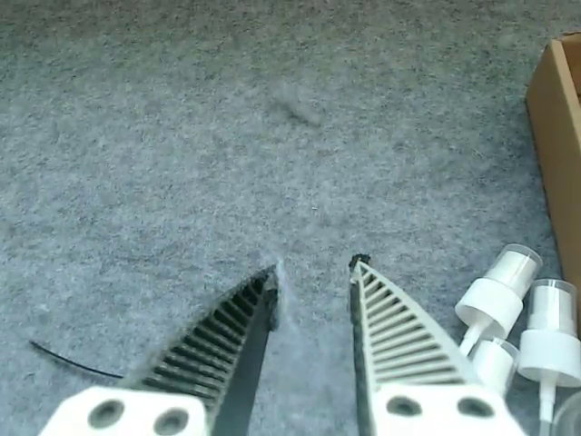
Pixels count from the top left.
how far is point [280, 23] from point [87, 289] in real life
=> 220 mm
Please report the distance between the lens and point [19, 282].
=> 223 mm
How far does point [185, 292] lie from the point of view of this shot?
=> 210 mm
Tell me if point [280, 23] is nearer to the camera than 130 mm. Answer yes or no.
=> No
Point [520, 407] — depth?
=> 172 mm
In this picture, how far from the camera is point [156, 415]?
=> 73 mm
